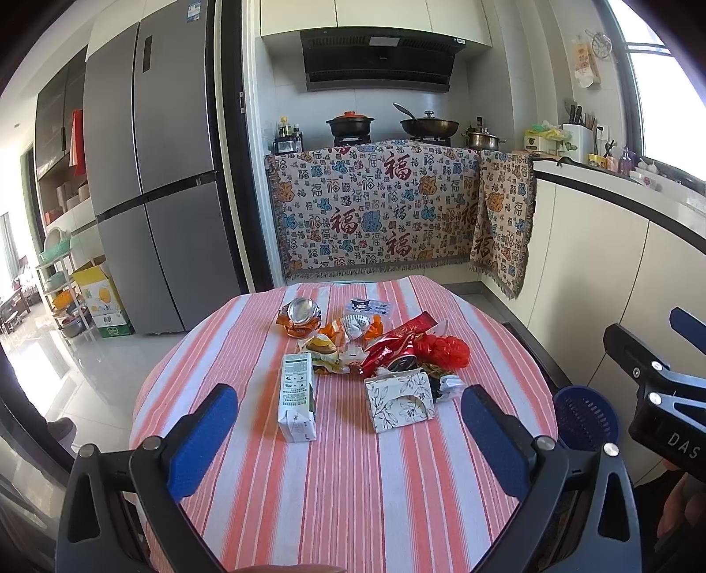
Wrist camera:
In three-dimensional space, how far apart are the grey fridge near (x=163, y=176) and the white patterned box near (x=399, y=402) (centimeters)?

114.8 cm

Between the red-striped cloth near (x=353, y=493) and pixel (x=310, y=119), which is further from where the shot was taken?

Pixel (x=310, y=119)

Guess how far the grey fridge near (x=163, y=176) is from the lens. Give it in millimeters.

816 mm

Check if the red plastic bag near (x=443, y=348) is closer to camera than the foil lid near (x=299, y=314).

Yes

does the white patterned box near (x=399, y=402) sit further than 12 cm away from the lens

Yes

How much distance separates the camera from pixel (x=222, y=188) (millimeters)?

883 mm

